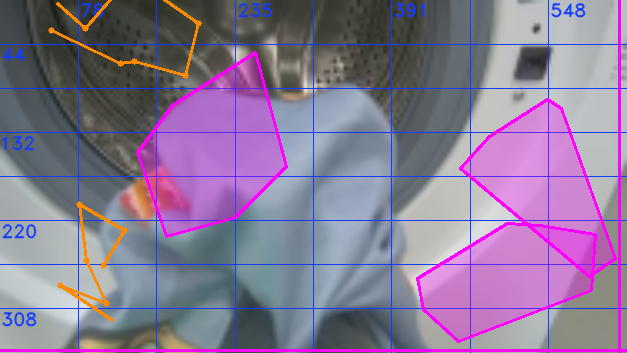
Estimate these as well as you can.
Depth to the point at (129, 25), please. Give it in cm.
~52.6 cm

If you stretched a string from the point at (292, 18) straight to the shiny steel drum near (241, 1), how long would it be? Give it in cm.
~6.6 cm

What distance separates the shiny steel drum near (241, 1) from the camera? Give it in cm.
~53.1 cm

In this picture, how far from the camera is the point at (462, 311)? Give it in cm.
~37.8 cm

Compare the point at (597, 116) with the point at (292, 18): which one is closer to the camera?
The point at (597, 116)

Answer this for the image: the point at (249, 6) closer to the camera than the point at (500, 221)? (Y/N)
N

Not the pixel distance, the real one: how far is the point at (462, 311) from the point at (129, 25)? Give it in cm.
~50.2 cm

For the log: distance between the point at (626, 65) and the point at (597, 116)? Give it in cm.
~3.6 cm

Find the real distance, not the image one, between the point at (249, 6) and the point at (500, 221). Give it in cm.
~39.2 cm

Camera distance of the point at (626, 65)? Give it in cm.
~27.6 cm

